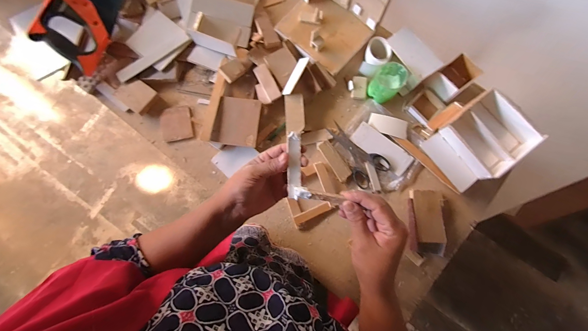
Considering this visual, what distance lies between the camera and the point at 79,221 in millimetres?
1365

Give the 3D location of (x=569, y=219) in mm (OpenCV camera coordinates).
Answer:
(1830, 357, 1652)

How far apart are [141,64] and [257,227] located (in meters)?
0.432

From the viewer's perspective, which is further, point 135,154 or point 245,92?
point 135,154

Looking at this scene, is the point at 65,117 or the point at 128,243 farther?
the point at 65,117

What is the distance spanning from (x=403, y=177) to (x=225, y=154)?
0.377m

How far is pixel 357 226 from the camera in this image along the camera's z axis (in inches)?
11.94

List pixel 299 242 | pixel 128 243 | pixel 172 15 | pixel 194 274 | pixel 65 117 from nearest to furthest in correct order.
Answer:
pixel 194 274, pixel 128 243, pixel 299 242, pixel 172 15, pixel 65 117

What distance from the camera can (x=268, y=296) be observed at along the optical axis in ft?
0.986

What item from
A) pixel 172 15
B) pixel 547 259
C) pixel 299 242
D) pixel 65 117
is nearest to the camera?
pixel 299 242

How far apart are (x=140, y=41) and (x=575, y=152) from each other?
57.27 inches

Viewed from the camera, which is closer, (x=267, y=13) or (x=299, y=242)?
(x=299, y=242)

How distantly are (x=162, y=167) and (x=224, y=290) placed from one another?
1269 millimetres

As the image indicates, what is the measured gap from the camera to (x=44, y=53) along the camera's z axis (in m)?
1.427

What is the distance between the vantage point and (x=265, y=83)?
530mm

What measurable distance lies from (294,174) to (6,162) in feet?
6.647

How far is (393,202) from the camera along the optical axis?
1.705 ft

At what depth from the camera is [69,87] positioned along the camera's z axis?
1477mm

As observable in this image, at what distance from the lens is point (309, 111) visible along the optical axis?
54.5cm

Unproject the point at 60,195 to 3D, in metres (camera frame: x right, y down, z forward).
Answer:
(-1.296, 0.166, 1.378)

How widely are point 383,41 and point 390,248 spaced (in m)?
0.426

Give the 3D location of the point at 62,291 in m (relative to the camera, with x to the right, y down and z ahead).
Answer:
(-0.251, 0.136, 0.269)

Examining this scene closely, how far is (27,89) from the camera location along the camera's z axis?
148.5 cm
